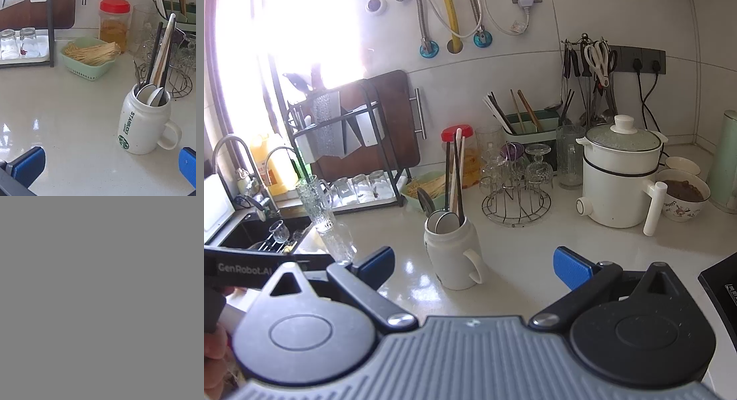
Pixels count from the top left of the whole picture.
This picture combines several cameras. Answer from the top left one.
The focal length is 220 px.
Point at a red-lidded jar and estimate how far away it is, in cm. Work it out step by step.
Position in the image: (114, 22)
Edges: (99, 23), (130, 26)
Size in pixels = √((130 − 99)² + (26 − 23)²) = 31 px
Physical size ≈ 9.3 cm
Depth = focal length × physical size ÷ size in pixels = 220 × 9.3 ÷ 31 = 66.0 cm
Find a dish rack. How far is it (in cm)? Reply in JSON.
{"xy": [5, 3], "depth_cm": 48.7}
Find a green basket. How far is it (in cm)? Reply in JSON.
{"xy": [88, 58], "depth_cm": 56.5}
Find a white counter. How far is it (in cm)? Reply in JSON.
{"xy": [55, 120], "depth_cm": 47.1}
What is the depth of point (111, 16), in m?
0.620
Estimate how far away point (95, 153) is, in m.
0.420
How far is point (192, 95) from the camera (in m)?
0.590
